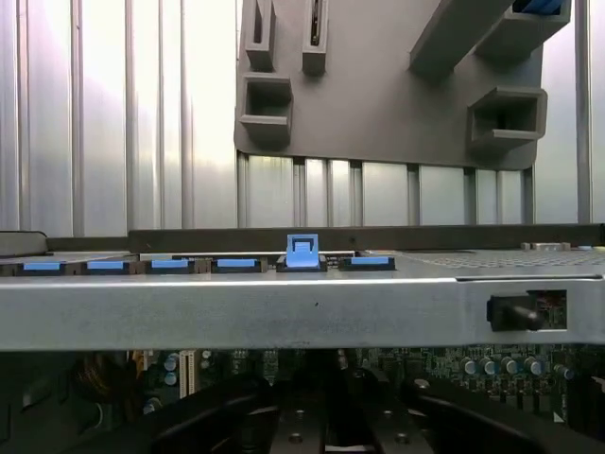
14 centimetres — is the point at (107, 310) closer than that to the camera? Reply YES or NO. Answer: YES
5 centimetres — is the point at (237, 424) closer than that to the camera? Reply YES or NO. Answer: NO
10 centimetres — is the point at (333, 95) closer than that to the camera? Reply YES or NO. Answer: NO
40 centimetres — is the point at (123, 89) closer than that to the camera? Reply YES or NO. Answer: YES
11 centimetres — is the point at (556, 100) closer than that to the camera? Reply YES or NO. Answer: NO
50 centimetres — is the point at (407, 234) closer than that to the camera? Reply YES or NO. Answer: YES
